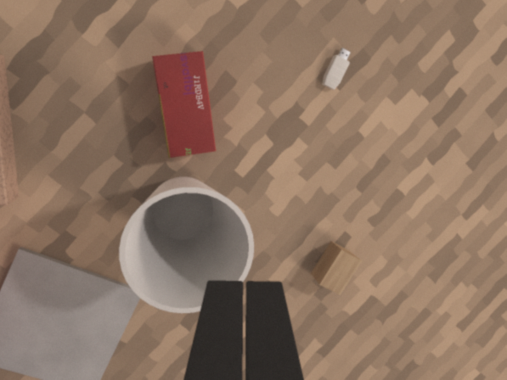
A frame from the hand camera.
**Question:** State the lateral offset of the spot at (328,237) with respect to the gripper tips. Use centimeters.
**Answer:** 7.0 centimeters to the right

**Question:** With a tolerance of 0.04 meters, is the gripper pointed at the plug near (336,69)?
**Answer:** no

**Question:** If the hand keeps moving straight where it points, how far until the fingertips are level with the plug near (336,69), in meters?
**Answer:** 0.204 meters

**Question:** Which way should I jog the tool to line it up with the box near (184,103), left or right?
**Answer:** left

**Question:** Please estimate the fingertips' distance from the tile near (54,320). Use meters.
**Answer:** 0.234 meters

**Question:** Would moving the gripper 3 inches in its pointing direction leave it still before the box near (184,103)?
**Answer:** yes

